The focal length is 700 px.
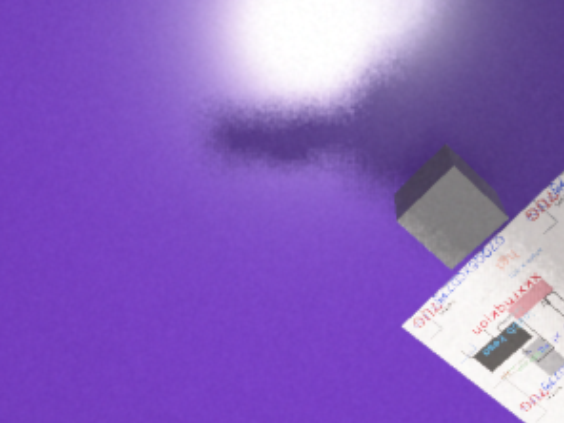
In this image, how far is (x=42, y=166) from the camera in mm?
264

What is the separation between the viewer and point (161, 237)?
0.269 metres

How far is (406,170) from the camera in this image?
0.813 feet

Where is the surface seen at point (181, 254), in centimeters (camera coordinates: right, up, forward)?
(-3.8, -1.7, 27.1)

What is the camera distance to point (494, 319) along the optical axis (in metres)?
0.265

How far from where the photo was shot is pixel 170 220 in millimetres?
266

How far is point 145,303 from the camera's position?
0.280 m

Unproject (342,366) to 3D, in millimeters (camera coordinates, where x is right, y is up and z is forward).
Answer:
(25, -64, 281)

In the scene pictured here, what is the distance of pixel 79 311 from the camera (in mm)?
285

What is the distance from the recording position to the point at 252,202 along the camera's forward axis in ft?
0.851

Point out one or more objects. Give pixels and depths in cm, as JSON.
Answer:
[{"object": "block", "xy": [448, 206], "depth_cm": 22.3}]
